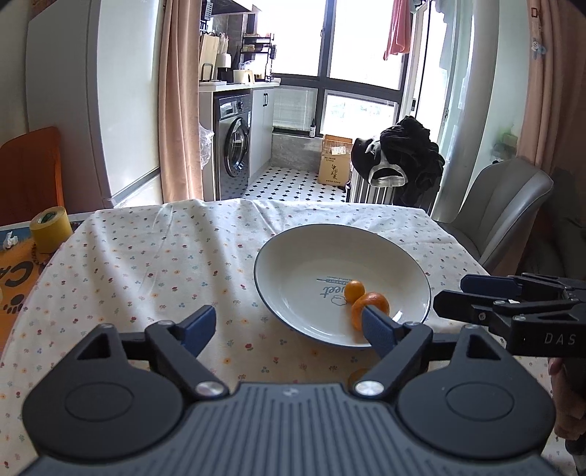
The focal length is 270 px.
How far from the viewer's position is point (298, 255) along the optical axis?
35.0 centimetres

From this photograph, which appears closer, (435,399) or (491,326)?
(435,399)

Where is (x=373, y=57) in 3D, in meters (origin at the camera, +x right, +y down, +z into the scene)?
(0.805, -1.798, 2.076)

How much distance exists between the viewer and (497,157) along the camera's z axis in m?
0.993

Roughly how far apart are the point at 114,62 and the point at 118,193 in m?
0.480

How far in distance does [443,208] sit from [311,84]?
6.302 ft

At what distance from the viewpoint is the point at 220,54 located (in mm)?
1659

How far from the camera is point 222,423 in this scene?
47 millimetres

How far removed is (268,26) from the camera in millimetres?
2139

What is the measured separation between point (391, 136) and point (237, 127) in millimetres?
1063

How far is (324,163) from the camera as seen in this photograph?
2.426 metres

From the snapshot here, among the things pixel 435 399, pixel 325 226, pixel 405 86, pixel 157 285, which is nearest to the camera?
pixel 435 399

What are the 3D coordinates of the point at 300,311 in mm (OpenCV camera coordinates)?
(12, 72, 288)

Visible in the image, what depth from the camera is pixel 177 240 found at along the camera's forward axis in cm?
38.6

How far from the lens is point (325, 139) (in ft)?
7.653

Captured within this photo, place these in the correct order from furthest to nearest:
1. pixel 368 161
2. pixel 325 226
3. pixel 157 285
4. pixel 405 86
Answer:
pixel 405 86 → pixel 368 161 → pixel 325 226 → pixel 157 285

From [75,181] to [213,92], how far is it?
0.928m

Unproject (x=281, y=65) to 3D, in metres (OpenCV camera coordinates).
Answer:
(-0.088, -1.835, 2.358)

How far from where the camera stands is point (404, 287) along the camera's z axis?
0.314 metres

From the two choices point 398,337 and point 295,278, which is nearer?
point 398,337

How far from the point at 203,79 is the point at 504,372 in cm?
177.9

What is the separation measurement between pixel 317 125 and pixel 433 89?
1301 millimetres

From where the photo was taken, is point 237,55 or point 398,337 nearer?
point 398,337
